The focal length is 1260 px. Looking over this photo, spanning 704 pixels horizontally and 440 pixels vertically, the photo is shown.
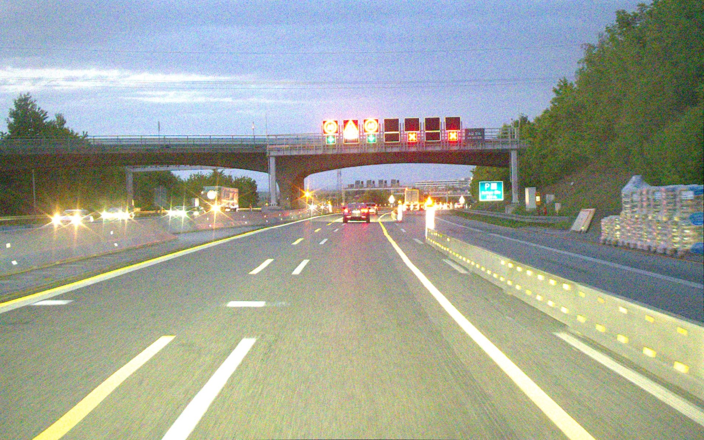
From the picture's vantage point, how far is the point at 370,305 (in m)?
18.2

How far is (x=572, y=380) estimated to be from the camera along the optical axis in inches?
421

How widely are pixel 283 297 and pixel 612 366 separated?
8.79 metres

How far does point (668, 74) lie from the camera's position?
5262 centimetres

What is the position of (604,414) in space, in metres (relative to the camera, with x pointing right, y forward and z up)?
(1.81, 8.92, -1.40)

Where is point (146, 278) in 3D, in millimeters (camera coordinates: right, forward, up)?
(-3904, 24177, -1196)

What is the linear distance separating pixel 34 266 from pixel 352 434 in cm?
1741

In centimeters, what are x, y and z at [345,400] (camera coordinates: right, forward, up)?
(-3, 952, -139)

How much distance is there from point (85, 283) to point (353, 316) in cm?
752

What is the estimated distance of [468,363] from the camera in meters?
11.8

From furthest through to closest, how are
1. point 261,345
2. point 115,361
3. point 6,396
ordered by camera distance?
point 261,345 → point 115,361 → point 6,396

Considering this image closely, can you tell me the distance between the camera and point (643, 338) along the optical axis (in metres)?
11.4

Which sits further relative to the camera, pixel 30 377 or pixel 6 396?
pixel 30 377

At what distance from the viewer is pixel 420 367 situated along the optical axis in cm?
1161

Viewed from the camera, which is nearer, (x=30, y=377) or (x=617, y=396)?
(x=617, y=396)

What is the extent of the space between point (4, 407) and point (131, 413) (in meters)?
1.00

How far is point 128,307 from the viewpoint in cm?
1753

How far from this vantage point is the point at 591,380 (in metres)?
10.6

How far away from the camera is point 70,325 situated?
1520cm

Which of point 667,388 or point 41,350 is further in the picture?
point 41,350

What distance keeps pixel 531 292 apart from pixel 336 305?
2947 millimetres

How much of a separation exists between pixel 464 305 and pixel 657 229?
19.7 m

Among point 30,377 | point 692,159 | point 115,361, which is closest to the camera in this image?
point 30,377
